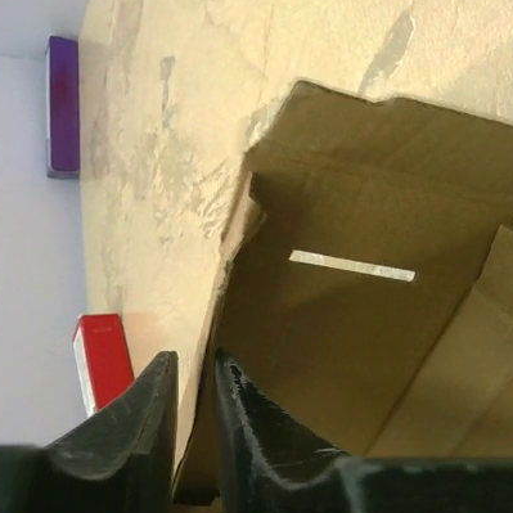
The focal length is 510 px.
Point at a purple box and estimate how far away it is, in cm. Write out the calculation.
Pixel: (63, 50)
Opposite edges: (63, 37), (63, 178)
Span in the image = 178 - 37 = 141 px
Physical span ≈ 19.5 cm
Depth = focal length · physical span / span in the image = 510 · 19.5 / 141 = 70.5 cm
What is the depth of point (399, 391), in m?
0.169
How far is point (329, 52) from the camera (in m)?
0.213
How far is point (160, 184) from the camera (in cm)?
40.8
